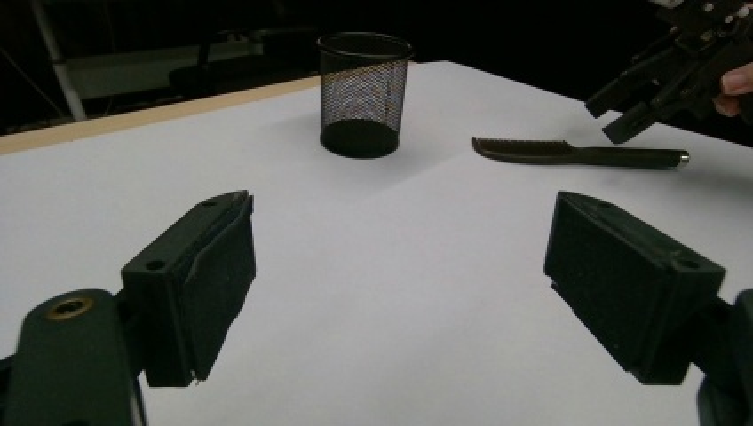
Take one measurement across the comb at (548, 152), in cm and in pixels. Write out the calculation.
Actual size ≈ 22.3 cm
Edges: (474, 149), (687, 158)
Apparent size = √((687 - 474)² + (158 - 149)²) = 213 px
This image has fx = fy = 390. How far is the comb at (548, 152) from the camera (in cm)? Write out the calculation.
Distance = focal length · actual size / apparent size = 390 · 22.3 / 213 = 40.8 cm
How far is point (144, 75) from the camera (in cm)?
147.7
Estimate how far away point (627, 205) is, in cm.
35.1
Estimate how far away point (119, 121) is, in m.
0.445
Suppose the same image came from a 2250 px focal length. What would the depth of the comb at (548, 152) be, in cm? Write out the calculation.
Distance = focal length · actual size / apparent size = 2250 · 22.3 / 213 = 235.6 cm
